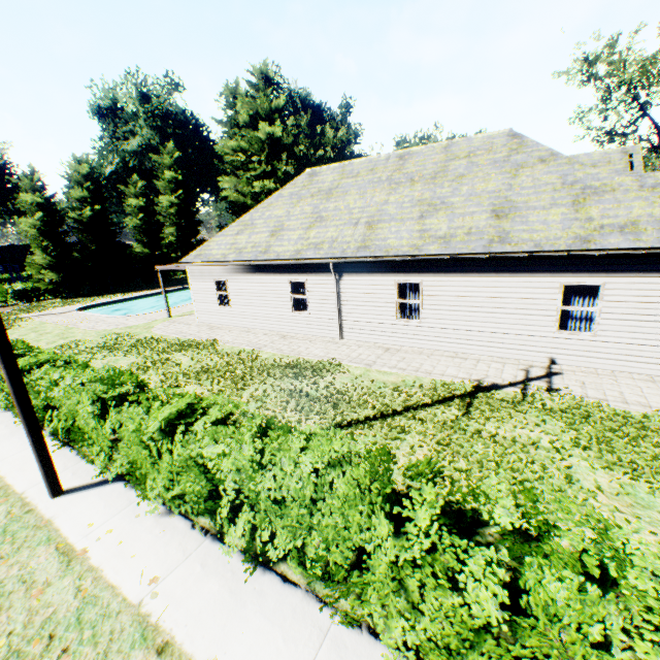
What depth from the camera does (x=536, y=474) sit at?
5.83 meters

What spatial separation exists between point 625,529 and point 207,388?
9819 millimetres

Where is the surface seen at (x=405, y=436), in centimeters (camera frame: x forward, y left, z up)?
(718, -165, -232)

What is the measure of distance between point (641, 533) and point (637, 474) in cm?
134

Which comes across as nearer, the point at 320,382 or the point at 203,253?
the point at 320,382

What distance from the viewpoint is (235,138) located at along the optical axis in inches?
1689

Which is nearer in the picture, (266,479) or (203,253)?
(266,479)

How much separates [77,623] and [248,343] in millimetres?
10893

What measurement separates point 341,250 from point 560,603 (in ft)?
38.7

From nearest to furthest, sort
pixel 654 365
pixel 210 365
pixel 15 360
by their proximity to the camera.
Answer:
pixel 15 360, pixel 654 365, pixel 210 365

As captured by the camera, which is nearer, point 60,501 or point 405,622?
point 405,622

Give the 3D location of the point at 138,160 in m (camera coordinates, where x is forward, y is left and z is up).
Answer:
(43.94, 25.47, 22.59)

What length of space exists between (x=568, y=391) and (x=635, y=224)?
4.73 meters

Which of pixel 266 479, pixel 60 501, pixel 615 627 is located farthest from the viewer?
pixel 60 501

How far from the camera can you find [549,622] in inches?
91.6

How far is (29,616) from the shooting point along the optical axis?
405 centimetres

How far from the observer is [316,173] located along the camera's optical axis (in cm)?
1775

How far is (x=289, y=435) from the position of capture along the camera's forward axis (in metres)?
4.55

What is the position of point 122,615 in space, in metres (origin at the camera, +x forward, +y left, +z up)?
(3.99, 2.51, -3.45)

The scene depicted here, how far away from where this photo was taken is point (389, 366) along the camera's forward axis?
10.9m

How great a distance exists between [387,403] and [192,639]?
5947 millimetres

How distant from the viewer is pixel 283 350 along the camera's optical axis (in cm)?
1329

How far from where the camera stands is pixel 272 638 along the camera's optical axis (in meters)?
3.65
